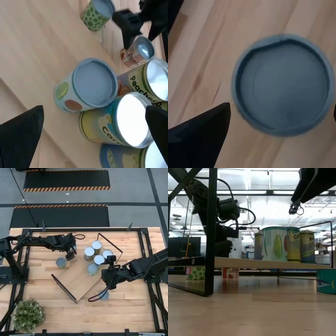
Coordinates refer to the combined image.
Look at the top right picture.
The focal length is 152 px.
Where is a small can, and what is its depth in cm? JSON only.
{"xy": [282, 84], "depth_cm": 9.8}
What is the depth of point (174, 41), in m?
0.180
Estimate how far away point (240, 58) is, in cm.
9.8
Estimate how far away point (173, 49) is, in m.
0.180
